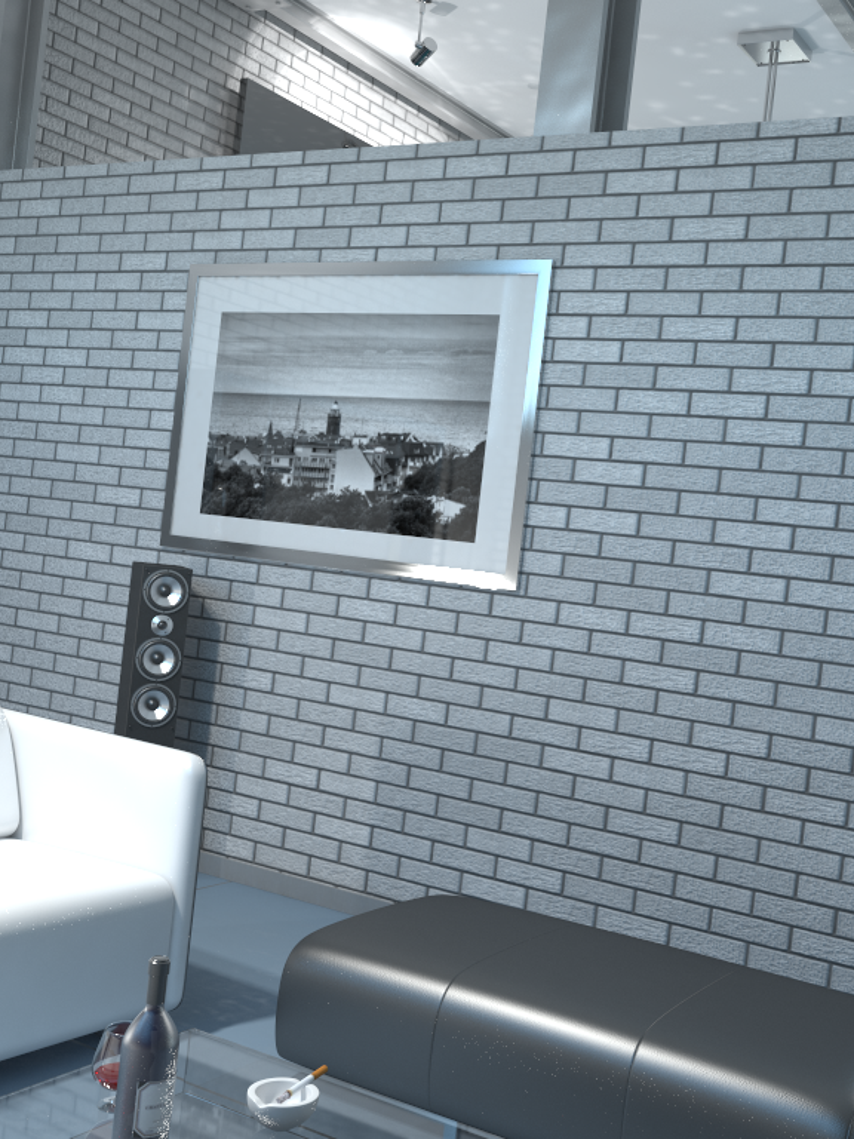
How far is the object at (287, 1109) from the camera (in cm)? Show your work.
Edge pixels: (246, 1096), (319, 1096)
True size ≈ 11.1 cm
Size in pixels = 319 - 246 = 73 px
Focal length ≈ 1310 px
Distance = focal length * true size / size in pixels = 1310 * 11.1 / 73 = 199.2 cm
